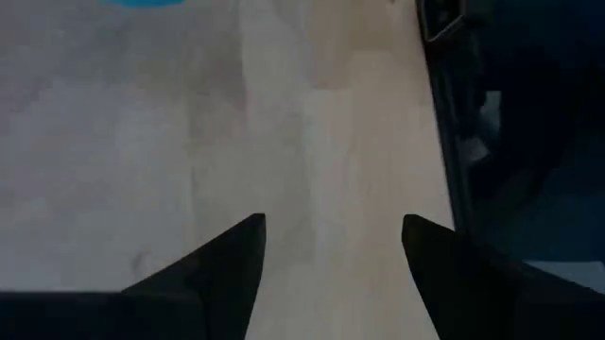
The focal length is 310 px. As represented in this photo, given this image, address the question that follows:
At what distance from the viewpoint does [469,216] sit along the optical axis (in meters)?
0.256

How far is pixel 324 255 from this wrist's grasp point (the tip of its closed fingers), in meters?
0.124

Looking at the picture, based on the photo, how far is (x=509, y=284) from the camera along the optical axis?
59 millimetres

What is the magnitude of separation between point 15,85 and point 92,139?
0.203ft

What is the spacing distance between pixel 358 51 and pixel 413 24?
0.210 feet

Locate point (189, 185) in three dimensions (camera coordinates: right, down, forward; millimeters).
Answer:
(-82, 9, 216)

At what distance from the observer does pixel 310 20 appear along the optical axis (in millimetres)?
257

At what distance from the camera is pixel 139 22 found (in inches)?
9.03

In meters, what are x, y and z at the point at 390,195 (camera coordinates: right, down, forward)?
(0.069, 0.018, 0.245)

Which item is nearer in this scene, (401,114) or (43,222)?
(43,222)

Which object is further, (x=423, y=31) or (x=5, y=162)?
(x=423, y=31)

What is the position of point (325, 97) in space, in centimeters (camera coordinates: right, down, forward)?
(1.7, -6.1, 24.8)

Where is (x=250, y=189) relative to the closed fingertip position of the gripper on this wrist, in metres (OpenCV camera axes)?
(-0.050, -0.007, 0.114)

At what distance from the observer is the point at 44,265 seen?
0.625 ft

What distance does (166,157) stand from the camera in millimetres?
217

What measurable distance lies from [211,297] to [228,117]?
0.187 metres

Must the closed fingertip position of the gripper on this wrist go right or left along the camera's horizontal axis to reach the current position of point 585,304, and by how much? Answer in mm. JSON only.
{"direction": "right", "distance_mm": 32}

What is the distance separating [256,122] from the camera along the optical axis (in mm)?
234

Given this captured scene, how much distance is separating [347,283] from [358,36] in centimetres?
20.5

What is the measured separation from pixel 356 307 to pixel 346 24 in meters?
0.232

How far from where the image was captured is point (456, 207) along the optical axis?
0.256 m

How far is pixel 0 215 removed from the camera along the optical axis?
0.191 meters

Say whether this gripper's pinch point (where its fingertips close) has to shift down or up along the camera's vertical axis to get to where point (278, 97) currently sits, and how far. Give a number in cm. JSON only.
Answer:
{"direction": "up", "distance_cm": 7.8}

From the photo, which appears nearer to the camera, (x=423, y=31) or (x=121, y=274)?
(x=121, y=274)

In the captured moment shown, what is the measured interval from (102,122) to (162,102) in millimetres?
42
